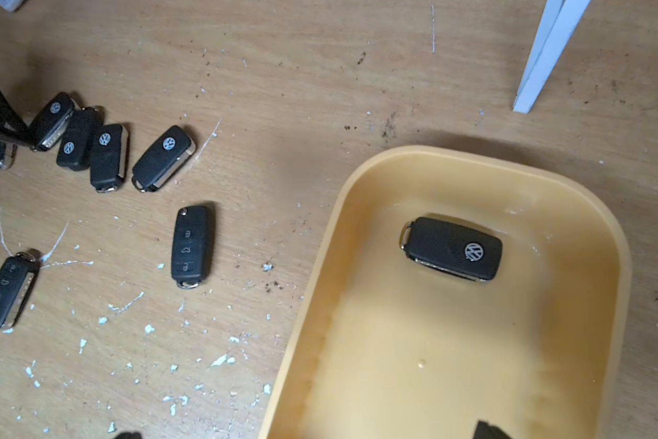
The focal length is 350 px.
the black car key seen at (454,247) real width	36 mm
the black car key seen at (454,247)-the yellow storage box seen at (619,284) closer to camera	the yellow storage box
